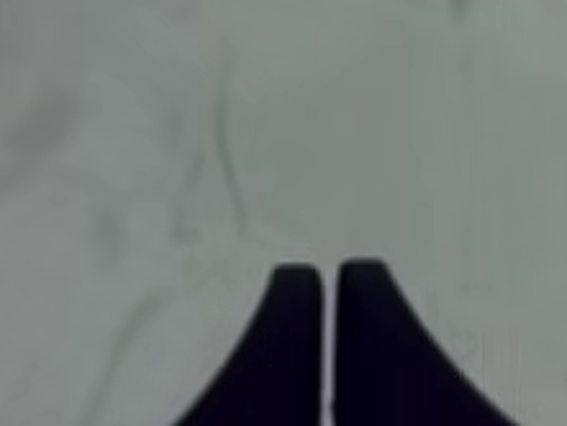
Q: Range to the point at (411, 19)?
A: approximately 487 millimetres
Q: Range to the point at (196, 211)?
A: approximately 375 millimetres
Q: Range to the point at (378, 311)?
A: approximately 111 millimetres
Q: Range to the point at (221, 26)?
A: approximately 449 millimetres
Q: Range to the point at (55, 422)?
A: approximately 308 millimetres
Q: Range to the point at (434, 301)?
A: approximately 378 millimetres
